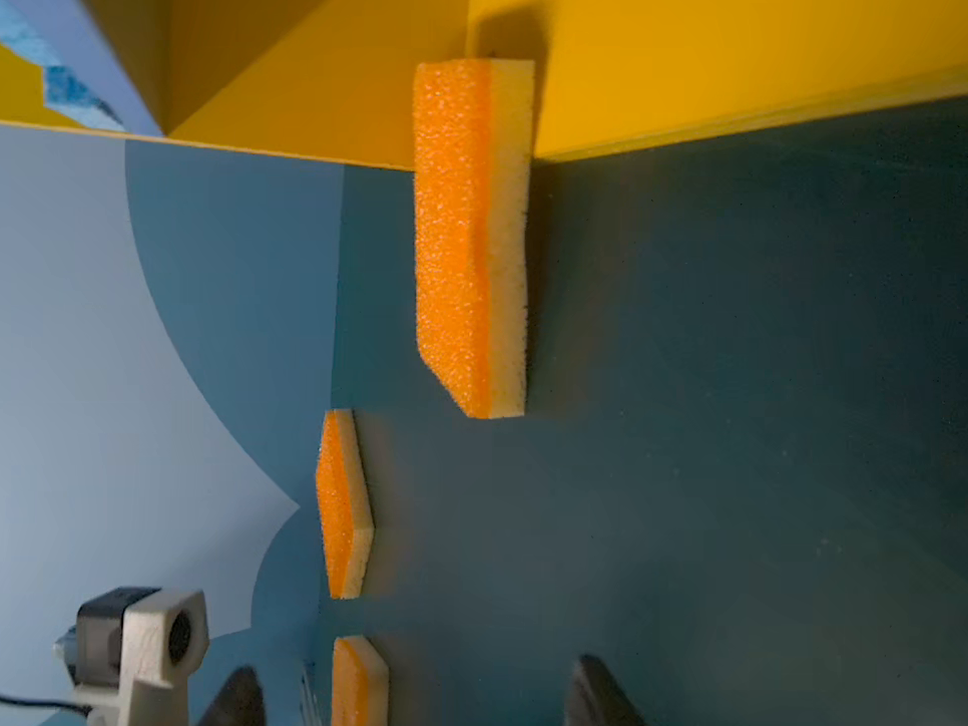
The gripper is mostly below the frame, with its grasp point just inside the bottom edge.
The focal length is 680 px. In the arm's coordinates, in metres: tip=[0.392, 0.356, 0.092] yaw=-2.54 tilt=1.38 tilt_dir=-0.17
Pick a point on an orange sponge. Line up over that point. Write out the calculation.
Orange sponge: at (472, 95)
Spot straight below the gripper: (871, 663)
Offset right in the picture: about -0.081 m
Offset up in the picture: about 0.149 m
Picture right, in the arm's axes = (cos(yaw), sin(yaw)) = (cos(-2.54), sin(-2.54)) = (-0.824, -0.566)
Picture up, in the arm's axes = (-sin(yaw), cos(yaw)) = (0.566, -0.824)
Move = offset right * picture right + offset up * picture up = -0.081 * (-0.824, -0.566) + 0.149 * (0.566, -0.824) = (0.151, -0.077) m
Goal = tip + move = (0.392, 0.356) + (0.151, -0.077) = (0.543, 0.279) m
Distance to move = sqrt(0.151^2 + (-0.077)^2) = 0.169 m
Lined up before moving (within 0.02 m)? 0.169 >= 0.02, so no
